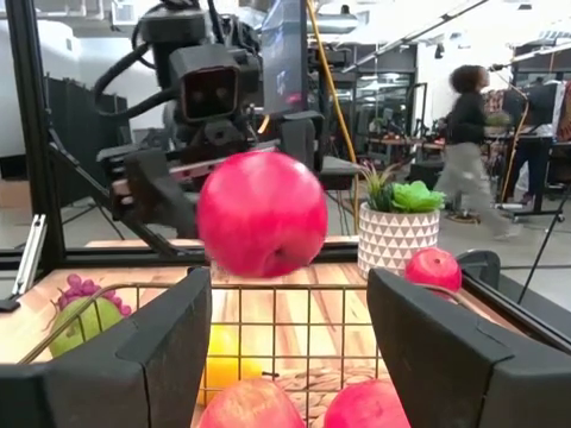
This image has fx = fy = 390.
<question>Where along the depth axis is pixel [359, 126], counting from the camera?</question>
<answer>5293 millimetres</answer>
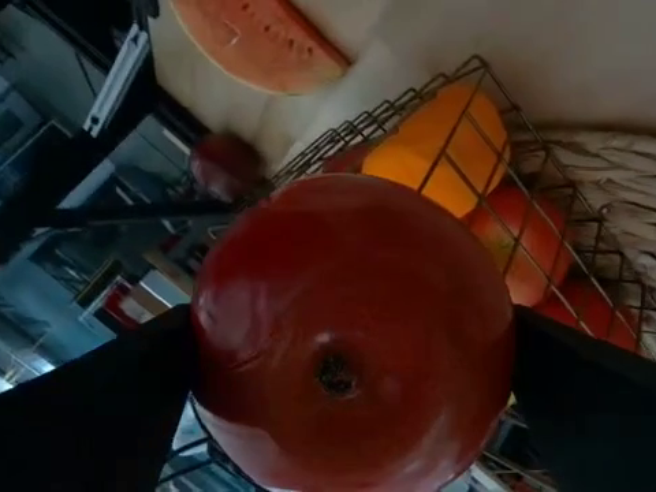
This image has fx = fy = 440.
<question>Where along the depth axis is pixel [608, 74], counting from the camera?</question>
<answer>202 millimetres</answer>
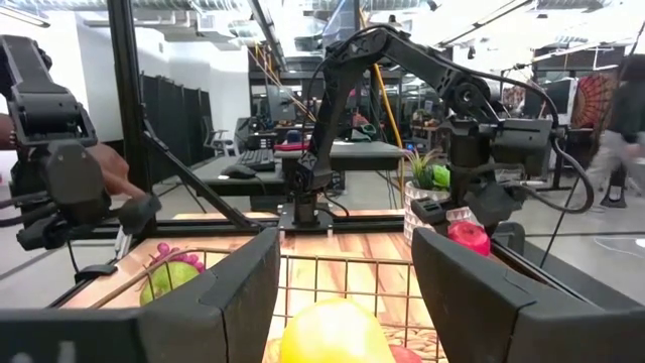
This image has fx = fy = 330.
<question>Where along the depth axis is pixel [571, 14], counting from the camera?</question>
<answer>4448 millimetres</answer>
